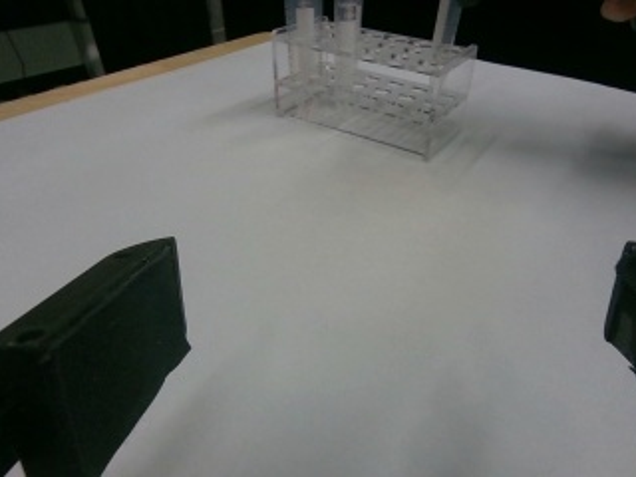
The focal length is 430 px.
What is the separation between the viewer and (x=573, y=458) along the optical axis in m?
0.155

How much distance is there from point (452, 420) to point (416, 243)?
11.5 centimetres

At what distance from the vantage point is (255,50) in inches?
22.76

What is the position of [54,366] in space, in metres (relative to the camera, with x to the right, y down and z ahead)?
(-0.035, 0.017, 0.060)

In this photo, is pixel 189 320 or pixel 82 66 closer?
pixel 189 320

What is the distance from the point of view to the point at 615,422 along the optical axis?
0.541 feet

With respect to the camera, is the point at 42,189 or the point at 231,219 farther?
the point at 42,189

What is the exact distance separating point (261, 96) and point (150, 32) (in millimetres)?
2181

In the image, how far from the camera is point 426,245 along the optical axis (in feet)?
0.844

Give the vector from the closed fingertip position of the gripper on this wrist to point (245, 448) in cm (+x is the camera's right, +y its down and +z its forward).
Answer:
(-4.6, 7.1, 5.2)

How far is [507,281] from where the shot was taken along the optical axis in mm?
232

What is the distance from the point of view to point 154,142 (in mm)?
366

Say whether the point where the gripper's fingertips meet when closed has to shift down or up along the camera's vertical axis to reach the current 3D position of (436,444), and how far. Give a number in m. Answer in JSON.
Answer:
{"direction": "down", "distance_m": 0.072}

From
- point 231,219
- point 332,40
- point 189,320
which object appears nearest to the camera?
point 189,320

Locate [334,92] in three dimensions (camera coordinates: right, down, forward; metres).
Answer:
(0.015, -0.124, 0.366)

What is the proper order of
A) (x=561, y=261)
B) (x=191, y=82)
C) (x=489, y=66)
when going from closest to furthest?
(x=561, y=261) < (x=191, y=82) < (x=489, y=66)

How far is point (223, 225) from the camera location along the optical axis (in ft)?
0.906

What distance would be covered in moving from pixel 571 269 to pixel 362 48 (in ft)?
0.773

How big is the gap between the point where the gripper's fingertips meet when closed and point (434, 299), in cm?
12.0

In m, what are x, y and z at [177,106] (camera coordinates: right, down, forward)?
(-0.133, -0.127, 0.426)

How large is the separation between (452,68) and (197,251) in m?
0.228

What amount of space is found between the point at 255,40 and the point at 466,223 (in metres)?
0.544

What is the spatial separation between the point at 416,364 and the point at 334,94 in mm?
254

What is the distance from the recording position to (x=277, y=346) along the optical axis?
20.1 cm

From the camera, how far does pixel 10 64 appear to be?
1533mm

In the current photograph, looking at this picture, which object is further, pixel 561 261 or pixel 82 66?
pixel 82 66

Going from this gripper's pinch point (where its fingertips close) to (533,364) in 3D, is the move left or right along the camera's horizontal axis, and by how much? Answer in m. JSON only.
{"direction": "right", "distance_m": 0.079}
